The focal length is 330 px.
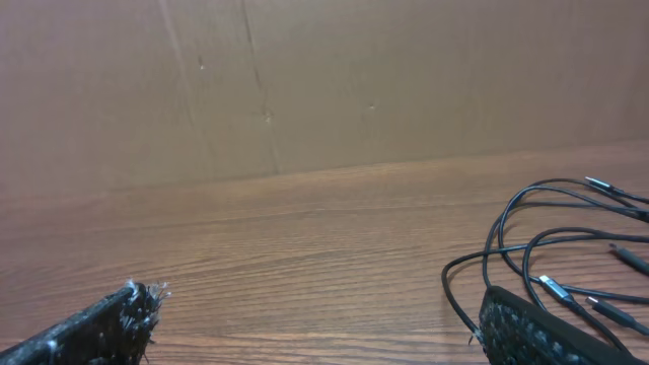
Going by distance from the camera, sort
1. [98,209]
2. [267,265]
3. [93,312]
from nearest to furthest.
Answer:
[93,312] < [267,265] < [98,209]

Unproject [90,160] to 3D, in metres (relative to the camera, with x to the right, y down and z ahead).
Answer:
(-0.488, -0.043, 0.690)

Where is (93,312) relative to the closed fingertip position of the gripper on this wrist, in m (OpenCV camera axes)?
(-0.051, -0.005, -0.022)

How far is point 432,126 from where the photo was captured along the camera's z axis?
0.594 meters

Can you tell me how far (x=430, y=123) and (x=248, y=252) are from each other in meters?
0.387

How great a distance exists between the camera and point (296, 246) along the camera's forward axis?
0.432 metres

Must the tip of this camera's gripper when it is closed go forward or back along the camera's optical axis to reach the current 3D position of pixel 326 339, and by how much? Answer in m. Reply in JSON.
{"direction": "forward", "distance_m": 0.203}

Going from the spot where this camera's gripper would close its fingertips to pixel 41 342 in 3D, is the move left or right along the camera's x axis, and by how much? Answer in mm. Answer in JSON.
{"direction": "left", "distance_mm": 53}

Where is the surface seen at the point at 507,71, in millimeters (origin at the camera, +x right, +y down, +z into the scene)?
(310, -183, 545)

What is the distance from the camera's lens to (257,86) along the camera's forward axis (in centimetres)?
59.4

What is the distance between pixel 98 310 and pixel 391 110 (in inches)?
22.27

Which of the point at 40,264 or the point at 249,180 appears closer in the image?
the point at 40,264

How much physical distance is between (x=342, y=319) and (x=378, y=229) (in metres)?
0.152

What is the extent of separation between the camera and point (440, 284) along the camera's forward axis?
33.5cm

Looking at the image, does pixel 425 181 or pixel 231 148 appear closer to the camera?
pixel 425 181

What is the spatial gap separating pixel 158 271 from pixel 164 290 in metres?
0.045

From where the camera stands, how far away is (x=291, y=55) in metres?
0.566

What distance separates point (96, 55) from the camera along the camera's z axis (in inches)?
23.49

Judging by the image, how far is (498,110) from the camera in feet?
1.875

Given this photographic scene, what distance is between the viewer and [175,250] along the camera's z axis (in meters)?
0.464

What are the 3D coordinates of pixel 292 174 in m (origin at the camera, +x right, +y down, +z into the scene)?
(-0.057, -0.012, 0.646)

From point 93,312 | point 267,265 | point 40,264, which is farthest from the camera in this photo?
point 40,264

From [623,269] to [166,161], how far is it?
2.360 ft

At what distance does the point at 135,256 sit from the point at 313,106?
1.226ft

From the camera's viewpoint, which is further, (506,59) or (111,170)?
(111,170)

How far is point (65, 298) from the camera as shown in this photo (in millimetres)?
405

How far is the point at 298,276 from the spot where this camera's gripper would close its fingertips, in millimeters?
296
